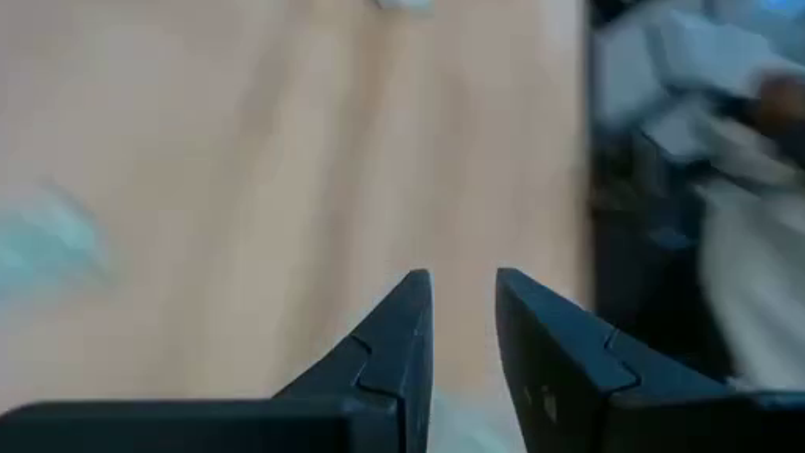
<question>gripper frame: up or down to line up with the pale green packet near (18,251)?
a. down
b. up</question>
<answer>a</answer>
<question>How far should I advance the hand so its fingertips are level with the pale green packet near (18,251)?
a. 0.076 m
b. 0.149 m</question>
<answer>a</answer>
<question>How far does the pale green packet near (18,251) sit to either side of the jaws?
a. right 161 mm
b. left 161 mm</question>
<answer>b</answer>
